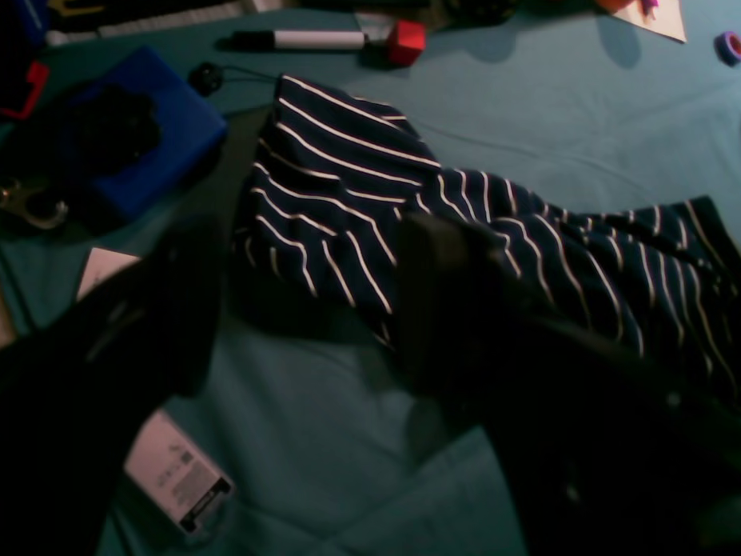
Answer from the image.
Identify the one closer to the camera: the red cube @ (408, 42) or the t-shirt @ (344, 196).
t-shirt
What gripper opening do I need for the red cube @ (408, 42), in centimeters? Digits only.
4.0
What's the as-the-crow-flies distance from the blue box @ (185, 126) to the marker @ (312, 39), in centimeters? Digits only.
17.1
